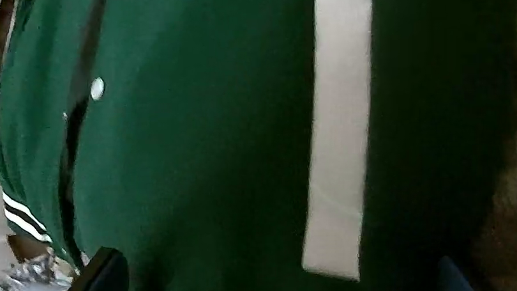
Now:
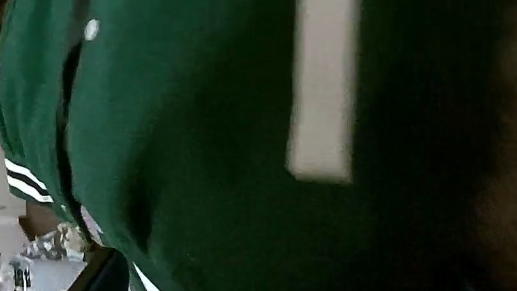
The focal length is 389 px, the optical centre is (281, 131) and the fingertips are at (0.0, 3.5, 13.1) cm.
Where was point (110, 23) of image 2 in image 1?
[117, 88]
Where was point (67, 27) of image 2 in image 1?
[72, 80]
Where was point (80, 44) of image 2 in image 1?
[85, 101]
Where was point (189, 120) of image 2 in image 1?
[204, 204]
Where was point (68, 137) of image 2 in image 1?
[73, 190]
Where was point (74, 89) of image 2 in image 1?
[79, 146]
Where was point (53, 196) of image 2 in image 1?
[54, 239]
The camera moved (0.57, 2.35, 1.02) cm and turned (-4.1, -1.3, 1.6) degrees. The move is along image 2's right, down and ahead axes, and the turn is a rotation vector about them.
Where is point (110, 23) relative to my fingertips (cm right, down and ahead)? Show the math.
Same point in image 1: (117, 88)
Lens distortion: too large to triangulate
Depth ≈ 18.9 cm
Right of the camera ≈ -9.2 cm
Down from the camera ≈ -5.8 cm
Offset = (right, down, depth) − fingertips = (-9.2, -5.8, 18.9) − (0.0, 3.5, 13.1) = (-9.2, -9.3, 5.8) cm
Between the fingers? no
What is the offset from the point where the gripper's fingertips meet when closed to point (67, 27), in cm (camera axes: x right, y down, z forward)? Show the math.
Same point in image 1: (72, 80)
Lens distortion: too large to triangulate
Depth ≈ 24.9 cm
Right of the camera ≈ -15.8 cm
Down from the camera ≈ -7.6 cm
Offset = (right, down, depth) − fingertips = (-15.8, -7.6, 24.9) − (0.0, 3.5, 13.1) = (-15.8, -11.1, 11.8) cm
Between the fingers? no
